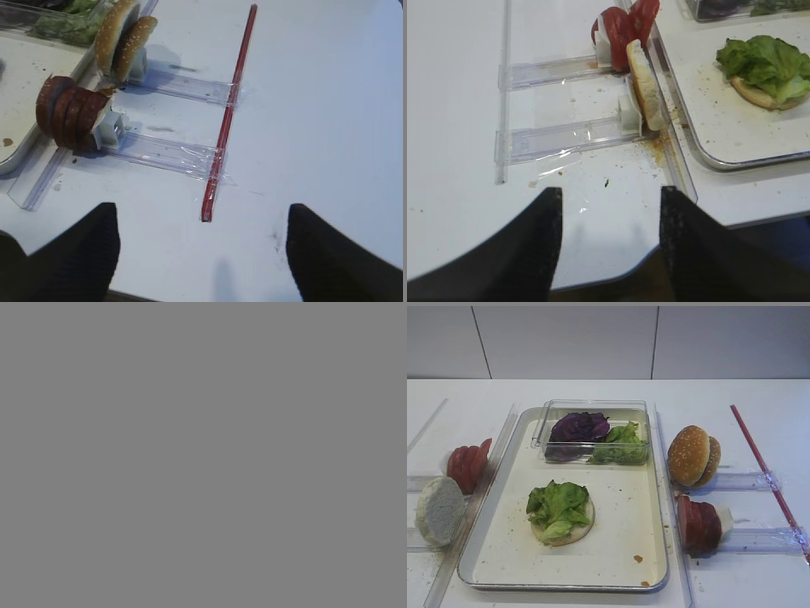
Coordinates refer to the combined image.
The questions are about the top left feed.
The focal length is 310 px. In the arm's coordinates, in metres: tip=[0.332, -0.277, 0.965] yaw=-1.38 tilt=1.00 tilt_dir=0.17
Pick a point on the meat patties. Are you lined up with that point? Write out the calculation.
Meat patties: at (70, 113)
Where the gripper would land, going straight down: (192, 298)
Error right in the picture: about -0.119 m
Error up in the picture: about 0.147 m
Picture right, in the arm's axes = (cos(yaw), sin(yaw)) = (cos(-1.38), sin(-1.38)) = (0.190, -0.982)
Picture up, in the arm's axes = (-sin(yaw), cos(yaw)) = (0.982, 0.190)
Move = error right * picture right + error up * picture up = -0.119 * (0.190, -0.982) + 0.147 * (0.982, 0.190) = (0.122, 0.145) m
Target = tip + move = (0.332, -0.277) + (0.122, 0.145) = (0.454, -0.132) m
Distance to move = sqrt(0.122^2 + 0.145^2) = 0.189 m
Lined up (within 0.02 m)? 0.189 >= 0.02, so no
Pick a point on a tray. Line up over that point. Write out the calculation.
Tray: at (15, 158)
Where the gripper would land, going straight down: (192, 298)
Error right in the picture: about -0.177 m
Error up in the picture: about 0.122 m
Picture right, in the arm's axes = (cos(yaw), sin(yaw)) = (cos(-1.38), sin(-1.38)) = (0.190, -0.982)
Picture up, in the arm's axes = (-sin(yaw), cos(yaw)) = (0.982, 0.190)
Move = error right * picture right + error up * picture up = -0.177 * (0.190, -0.982) + 0.122 * (0.982, 0.190) = (0.086, 0.197) m
Target = tip + move = (0.332, -0.277) + (0.086, 0.197) = (0.418, -0.080) m
Distance to move = sqrt(0.086^2 + 0.197^2) = 0.215 m
Already lined up (within 0.02 m)? 0.215 >= 0.02, so no
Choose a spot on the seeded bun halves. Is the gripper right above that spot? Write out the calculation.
Seeded bun halves: at (122, 39)
Where the gripper would land, going straight down: (192, 298)
Error right in the picture: about -0.081 m
Error up in the picture: about 0.239 m
Picture right, in the arm's axes = (cos(yaw), sin(yaw)) = (cos(-1.38), sin(-1.38)) = (0.190, -0.982)
Picture up, in the arm's axes = (-sin(yaw), cos(yaw)) = (0.982, 0.190)
Move = error right * picture right + error up * picture up = -0.081 * (0.190, -0.982) + 0.239 * (0.982, 0.190) = (0.219, 0.125) m
Target = tip + move = (0.332, -0.277) + (0.219, 0.125) = (0.551, -0.152) m
Distance to move = sqrt(0.219^2 + 0.125^2) = 0.252 m
Lined up (within 0.02 m)? 0.252 >= 0.02, so no
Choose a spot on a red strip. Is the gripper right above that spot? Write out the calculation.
Red strip: at (228, 110)
Where the gripper would land, going straight down: (192, 298)
Error right in the picture: about 0.040 m
Error up in the picture: about 0.212 m
Picture right, in the arm's axes = (cos(yaw), sin(yaw)) = (cos(-1.38), sin(-1.38)) = (0.190, -0.982)
Picture up, in the arm's axes = (-sin(yaw), cos(yaw)) = (0.982, 0.190)
Move = error right * picture right + error up * picture up = 0.040 * (0.190, -0.982) + 0.212 * (0.982, 0.190) = (0.216, 0.001) m
Target = tip + move = (0.332, -0.277) + (0.216, 0.001) = (0.548, -0.276) m
Distance to move = sqrt(0.216^2 + 0.001^2) = 0.216 m
Lined up (within 0.02 m)? 0.216 >= 0.02, so no
